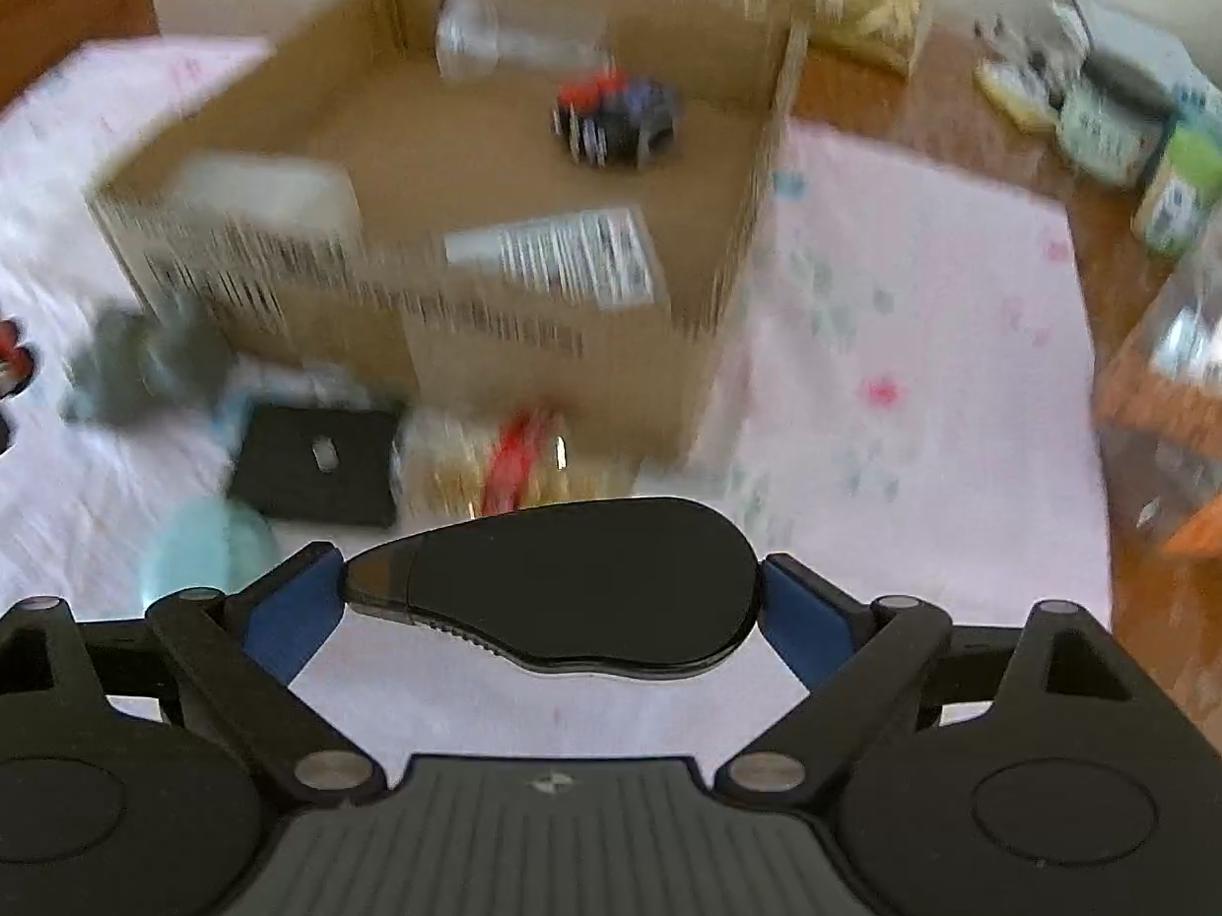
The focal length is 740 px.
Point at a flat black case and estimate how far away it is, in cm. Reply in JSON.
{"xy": [558, 585], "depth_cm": 12.9}
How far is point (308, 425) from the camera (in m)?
0.263
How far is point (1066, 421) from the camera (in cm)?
26.5
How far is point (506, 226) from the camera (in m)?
0.320
